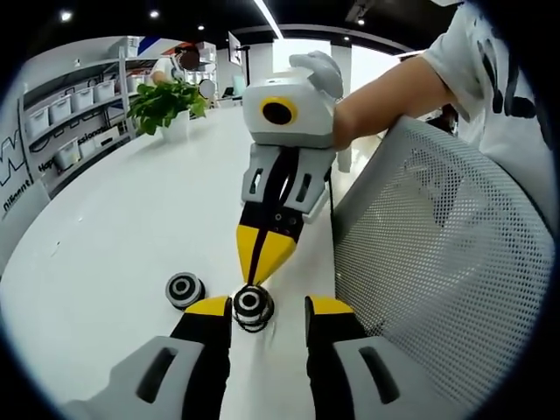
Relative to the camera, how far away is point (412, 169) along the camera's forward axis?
0.171m

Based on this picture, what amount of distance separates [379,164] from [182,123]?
769 mm

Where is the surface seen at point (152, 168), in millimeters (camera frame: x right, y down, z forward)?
(-380, -137, 464)

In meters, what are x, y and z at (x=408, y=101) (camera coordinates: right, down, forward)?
(0.180, -0.154, 0.171)

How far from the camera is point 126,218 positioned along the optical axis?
11.09 inches

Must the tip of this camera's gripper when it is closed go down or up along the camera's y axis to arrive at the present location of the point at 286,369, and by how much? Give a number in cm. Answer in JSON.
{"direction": "down", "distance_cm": 8.0}

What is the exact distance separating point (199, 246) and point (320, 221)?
0.177 meters

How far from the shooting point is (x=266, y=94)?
0.369ft

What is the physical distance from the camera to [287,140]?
15.1cm

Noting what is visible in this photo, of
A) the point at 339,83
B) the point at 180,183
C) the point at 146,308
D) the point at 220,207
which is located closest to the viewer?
the point at 339,83

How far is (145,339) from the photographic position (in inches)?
4.95

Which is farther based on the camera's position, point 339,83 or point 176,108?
point 176,108

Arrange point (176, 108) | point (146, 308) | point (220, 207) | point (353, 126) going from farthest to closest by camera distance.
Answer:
1. point (176, 108)
2. point (220, 207)
3. point (353, 126)
4. point (146, 308)

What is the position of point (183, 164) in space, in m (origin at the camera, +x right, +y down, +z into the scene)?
(-0.258, -0.133, 0.454)

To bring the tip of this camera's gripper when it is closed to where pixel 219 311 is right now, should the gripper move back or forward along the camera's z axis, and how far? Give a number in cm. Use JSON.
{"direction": "back", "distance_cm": 2.9}

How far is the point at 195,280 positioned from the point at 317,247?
0.153 meters

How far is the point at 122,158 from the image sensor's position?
61.2 cm

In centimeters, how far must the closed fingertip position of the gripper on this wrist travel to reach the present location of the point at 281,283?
8.1

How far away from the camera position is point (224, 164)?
1.427 feet

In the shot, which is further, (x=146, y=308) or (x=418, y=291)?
(x=146, y=308)

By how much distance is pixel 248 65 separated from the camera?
1.503 m

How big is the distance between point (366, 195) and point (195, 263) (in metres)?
0.248

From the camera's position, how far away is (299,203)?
14.2 centimetres

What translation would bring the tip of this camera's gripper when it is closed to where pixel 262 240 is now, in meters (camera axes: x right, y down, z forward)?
(-0.015, -0.037, 0.033)

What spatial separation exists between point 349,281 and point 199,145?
0.612m

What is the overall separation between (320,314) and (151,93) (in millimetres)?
887
